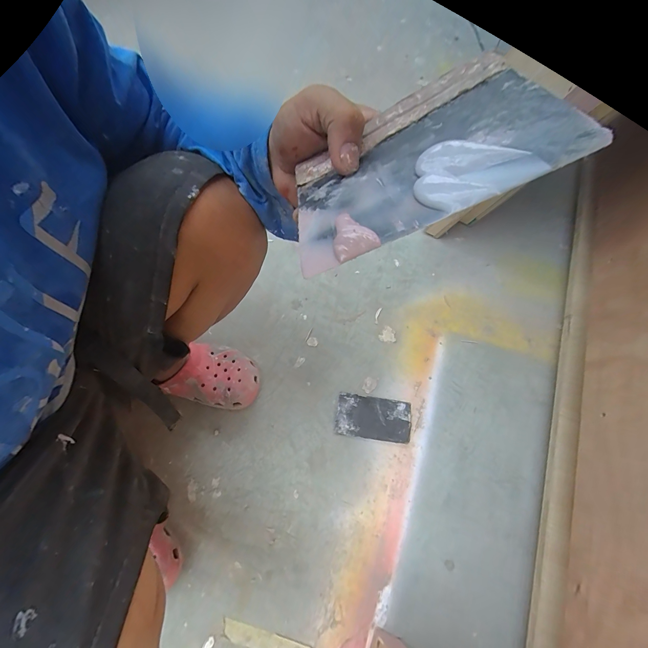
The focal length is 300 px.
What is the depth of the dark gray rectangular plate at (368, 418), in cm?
57.7
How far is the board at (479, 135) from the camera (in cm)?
16.5
